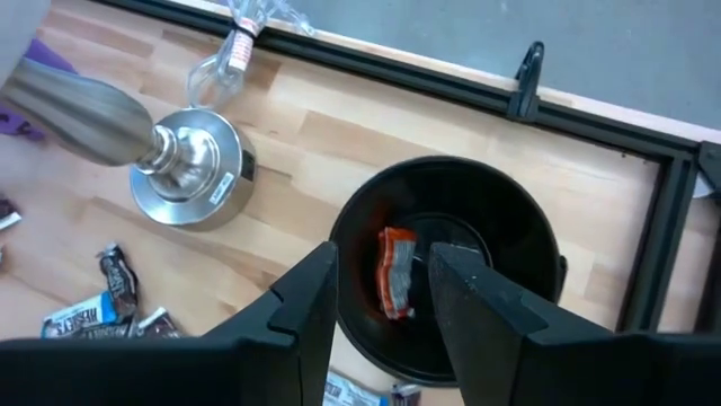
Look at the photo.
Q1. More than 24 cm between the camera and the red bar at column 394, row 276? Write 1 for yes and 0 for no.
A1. 1

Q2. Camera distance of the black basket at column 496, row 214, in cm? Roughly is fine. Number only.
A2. 30

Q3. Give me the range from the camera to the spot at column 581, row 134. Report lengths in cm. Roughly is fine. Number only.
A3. 34

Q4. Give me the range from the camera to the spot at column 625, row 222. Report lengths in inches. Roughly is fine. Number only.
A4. 13

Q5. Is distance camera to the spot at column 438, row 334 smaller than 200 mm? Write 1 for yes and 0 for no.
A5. 0

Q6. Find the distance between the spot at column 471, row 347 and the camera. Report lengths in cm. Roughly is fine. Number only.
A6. 8

